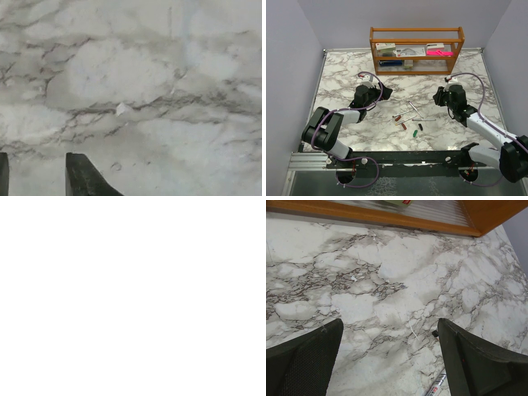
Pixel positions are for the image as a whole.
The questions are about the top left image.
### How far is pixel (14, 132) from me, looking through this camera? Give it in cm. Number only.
25.2

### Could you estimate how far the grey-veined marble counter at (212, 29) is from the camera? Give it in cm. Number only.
26.3

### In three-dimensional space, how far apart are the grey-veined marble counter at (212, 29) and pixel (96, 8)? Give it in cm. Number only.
7.6

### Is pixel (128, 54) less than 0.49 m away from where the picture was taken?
yes

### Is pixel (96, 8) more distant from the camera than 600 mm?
no

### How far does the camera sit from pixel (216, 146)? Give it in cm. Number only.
24.8

